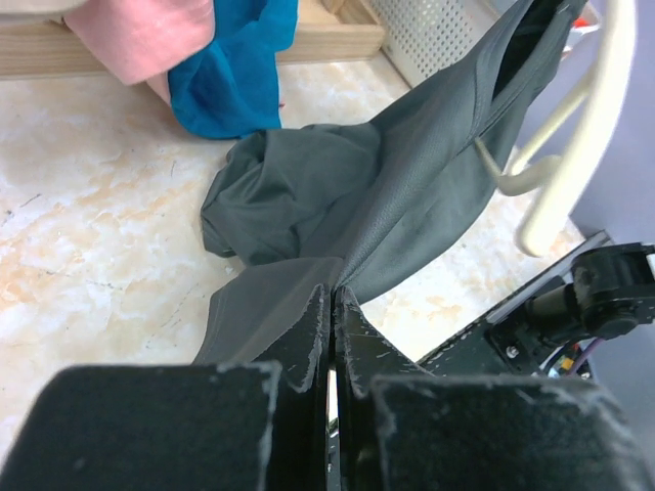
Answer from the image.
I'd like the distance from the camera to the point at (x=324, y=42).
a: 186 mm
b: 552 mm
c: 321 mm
b: 552 mm
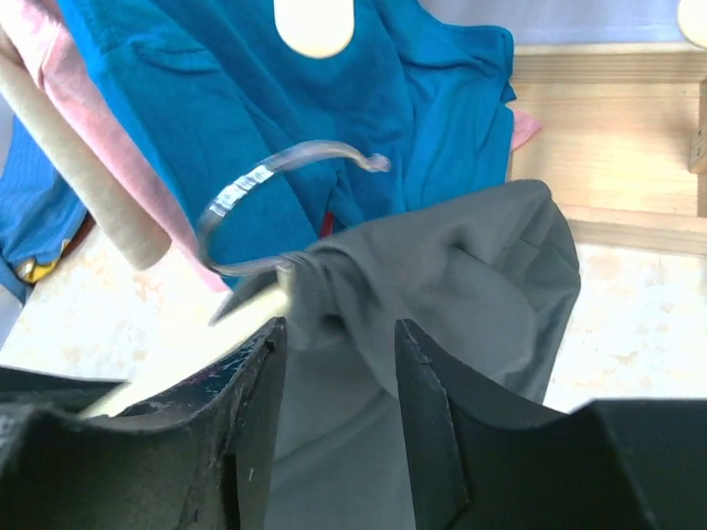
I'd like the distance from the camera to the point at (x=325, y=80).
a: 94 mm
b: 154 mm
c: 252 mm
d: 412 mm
d: 412 mm
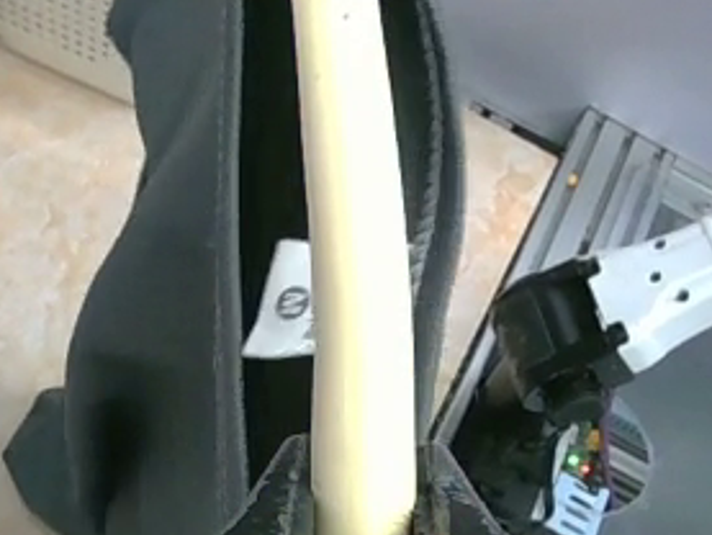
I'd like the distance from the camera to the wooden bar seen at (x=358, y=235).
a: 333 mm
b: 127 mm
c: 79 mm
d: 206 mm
b: 127 mm
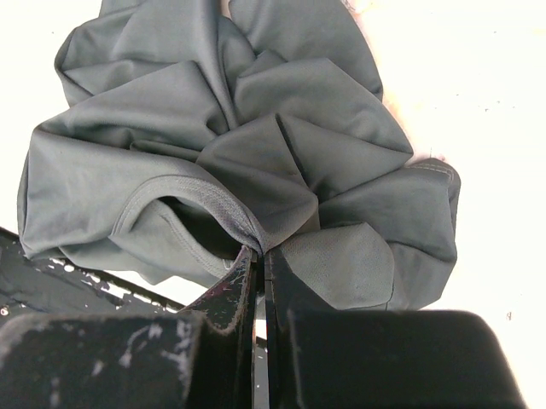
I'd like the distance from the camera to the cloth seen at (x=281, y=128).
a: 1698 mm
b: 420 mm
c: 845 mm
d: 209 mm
d: 209 mm
